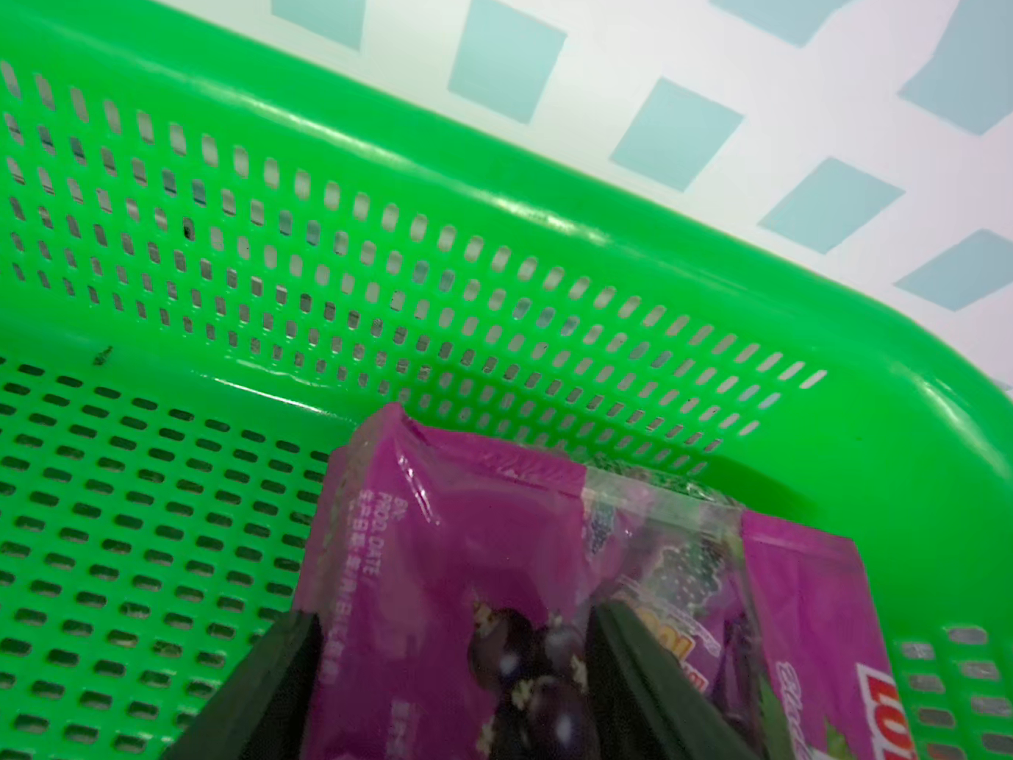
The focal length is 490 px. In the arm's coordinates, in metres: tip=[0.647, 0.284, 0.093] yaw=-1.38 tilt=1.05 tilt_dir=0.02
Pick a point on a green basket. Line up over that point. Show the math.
Green basket: pixel (124, 251)
Where the gripper would land: (458, 648)
Error right in the image ≈ -0.096 m
Error up in the image ≈ 0.097 m
Image right, in the arm's axes = (cos(yaw), sin(yaw)) = (cos(-1.38), sin(-1.38)) = (0.190, -0.982)
Image up, in the arm's axes = (-sin(yaw), cos(yaw)) = (0.982, 0.190)
Move = error right * image right + error up * image up = -0.096 * (0.190, -0.982) + 0.097 * (0.982, 0.190) = (0.077, 0.113) m
Target = tip + move = (0.647, 0.284) + (0.077, 0.113) = (0.724, 0.397) m
Distance to move = sqrt(0.077^2 + 0.113^2) = 0.137 m
Lined up before the move (within 0.02 m)? 0.137 >= 0.02, so no
